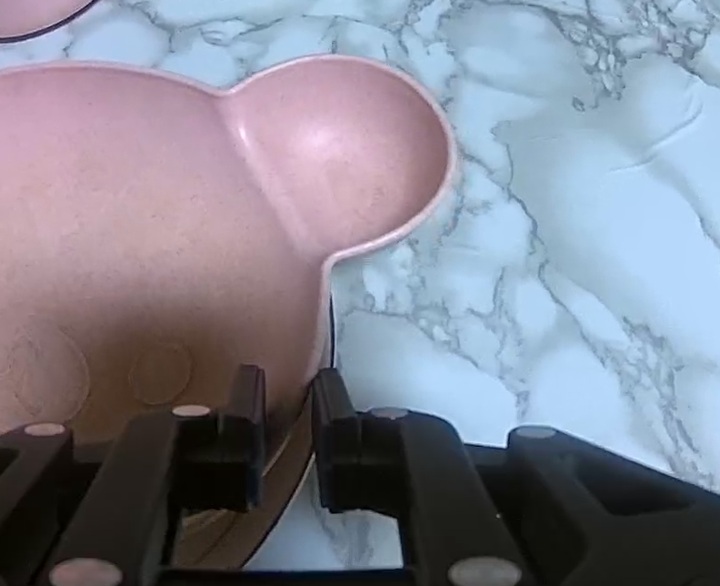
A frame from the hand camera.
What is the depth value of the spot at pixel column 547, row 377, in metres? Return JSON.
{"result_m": 0.222}
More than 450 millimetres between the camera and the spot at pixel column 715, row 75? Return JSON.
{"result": false}
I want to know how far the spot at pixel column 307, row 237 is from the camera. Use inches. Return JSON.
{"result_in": 7.6}
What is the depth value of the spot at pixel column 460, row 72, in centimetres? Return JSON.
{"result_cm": 29.8}
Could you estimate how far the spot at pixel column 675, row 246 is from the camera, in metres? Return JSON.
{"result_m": 0.246}
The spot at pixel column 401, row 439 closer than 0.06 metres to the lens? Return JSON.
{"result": false}
